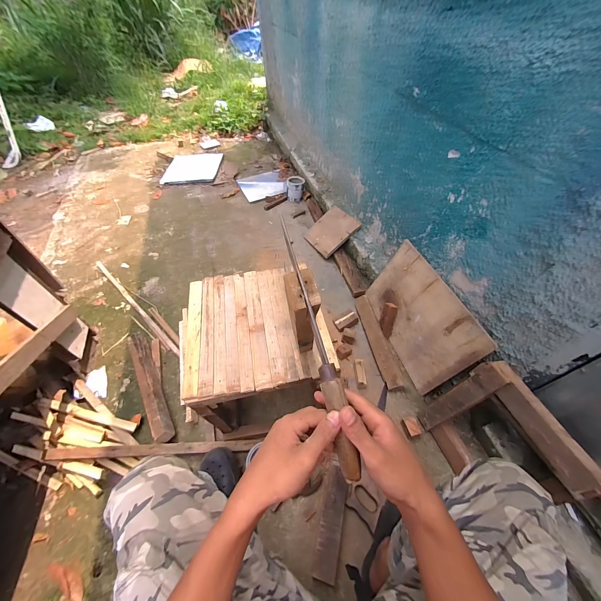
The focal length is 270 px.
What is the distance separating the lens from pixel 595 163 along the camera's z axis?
0.49 m

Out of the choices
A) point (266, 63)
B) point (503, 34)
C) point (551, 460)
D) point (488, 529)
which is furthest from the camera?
point (266, 63)

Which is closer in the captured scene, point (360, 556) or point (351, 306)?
point (360, 556)

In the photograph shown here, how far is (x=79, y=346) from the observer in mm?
1034

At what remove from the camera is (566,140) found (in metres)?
0.52

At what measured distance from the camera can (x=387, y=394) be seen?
3.352ft

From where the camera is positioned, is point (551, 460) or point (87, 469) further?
point (87, 469)

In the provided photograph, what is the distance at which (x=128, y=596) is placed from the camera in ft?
1.17

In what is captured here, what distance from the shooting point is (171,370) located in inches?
43.55

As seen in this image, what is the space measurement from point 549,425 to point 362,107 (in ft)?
4.14

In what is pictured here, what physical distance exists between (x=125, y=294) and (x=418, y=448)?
58.00 inches

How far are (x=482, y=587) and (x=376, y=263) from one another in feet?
3.69

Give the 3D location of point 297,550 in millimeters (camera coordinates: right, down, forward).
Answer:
(-8, 710, 759)

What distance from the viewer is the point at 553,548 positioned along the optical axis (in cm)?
38.4

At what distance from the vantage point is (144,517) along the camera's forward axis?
0.39 meters

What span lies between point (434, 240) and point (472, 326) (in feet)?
1.05

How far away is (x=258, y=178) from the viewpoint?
2.04 metres

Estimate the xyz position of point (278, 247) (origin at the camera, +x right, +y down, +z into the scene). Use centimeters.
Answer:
(-13.0, -30.6, 155.5)

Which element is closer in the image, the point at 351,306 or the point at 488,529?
the point at 488,529

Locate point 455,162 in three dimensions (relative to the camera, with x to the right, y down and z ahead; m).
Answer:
(0.447, -0.397, 0.771)

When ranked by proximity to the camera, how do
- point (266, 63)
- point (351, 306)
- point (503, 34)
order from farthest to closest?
point (266, 63) → point (351, 306) → point (503, 34)

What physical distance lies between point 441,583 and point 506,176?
2.572 feet

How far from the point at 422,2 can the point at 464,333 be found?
3.115 feet
